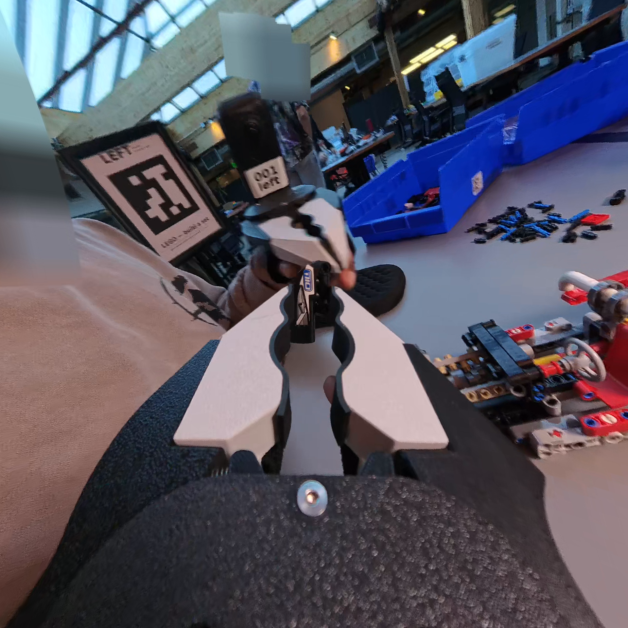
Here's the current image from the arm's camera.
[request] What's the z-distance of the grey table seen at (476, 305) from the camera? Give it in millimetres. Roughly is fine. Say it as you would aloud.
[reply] two hundred seventy-nine millimetres
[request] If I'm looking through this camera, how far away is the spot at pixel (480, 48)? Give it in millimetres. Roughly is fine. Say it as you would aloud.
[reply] three thousand two hundred thirty-five millimetres
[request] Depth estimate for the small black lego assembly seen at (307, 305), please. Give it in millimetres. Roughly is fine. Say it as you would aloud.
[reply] one hundred forty-five millimetres
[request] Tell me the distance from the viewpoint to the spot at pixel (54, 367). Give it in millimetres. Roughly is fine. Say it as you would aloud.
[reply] one hundred ninety-five millimetres
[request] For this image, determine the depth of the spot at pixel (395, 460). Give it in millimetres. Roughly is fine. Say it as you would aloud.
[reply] sixty-three millimetres
